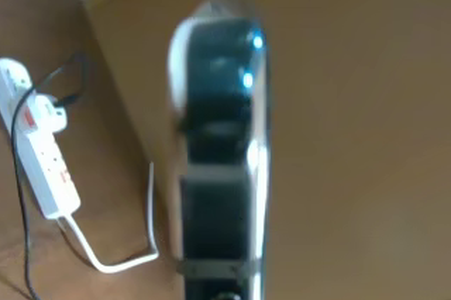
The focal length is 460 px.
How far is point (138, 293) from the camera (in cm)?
73.6
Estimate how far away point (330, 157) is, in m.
0.887
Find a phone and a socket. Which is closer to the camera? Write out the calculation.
Phone: at (220, 190), depth ≈ 5.4 cm
Socket: at (35, 147), depth ≈ 56.5 cm
Depths: 5.4 < 56.5
Answer: phone
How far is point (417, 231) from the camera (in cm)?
87.1
